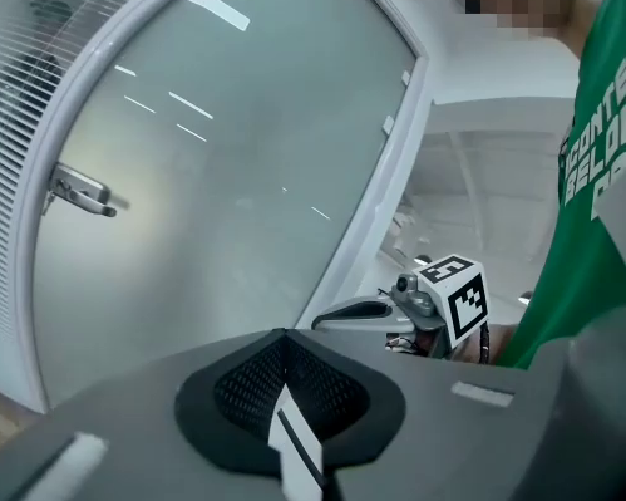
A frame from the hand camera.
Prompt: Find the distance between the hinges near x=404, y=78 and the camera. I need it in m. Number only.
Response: 0.633

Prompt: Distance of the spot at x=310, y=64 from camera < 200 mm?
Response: No.

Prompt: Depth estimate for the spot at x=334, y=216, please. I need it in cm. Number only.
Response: 63.1

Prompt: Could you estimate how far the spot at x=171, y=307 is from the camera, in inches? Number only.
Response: 16.8

